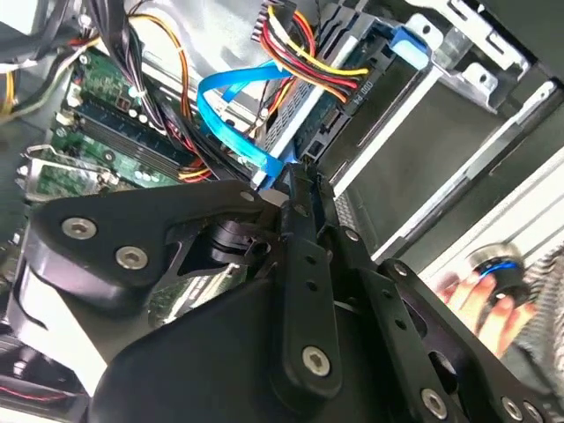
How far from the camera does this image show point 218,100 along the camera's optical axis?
0.846 feet

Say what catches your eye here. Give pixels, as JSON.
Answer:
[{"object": "blue wire plug", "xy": [270, 172]}]

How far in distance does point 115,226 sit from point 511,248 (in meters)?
0.461

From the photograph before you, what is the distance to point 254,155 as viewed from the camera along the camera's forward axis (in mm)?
170

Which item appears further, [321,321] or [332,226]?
[332,226]

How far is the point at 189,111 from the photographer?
10.36 inches

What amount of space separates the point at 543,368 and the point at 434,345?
82.8cm

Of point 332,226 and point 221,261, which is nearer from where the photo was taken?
point 221,261

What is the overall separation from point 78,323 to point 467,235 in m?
0.181

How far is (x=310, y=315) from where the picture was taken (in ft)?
0.238

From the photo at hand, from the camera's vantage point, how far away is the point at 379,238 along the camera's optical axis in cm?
24.6

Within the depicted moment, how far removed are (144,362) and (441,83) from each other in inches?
10.59

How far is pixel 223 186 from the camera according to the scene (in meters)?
0.109

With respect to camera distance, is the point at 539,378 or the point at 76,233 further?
the point at 539,378

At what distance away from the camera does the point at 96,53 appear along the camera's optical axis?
27.9 cm

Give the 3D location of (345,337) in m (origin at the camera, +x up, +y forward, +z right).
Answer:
(-0.030, 0.082, 0.015)

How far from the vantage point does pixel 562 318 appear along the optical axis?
2.054ft

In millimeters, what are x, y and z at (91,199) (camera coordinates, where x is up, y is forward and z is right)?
(2, 77, -42)
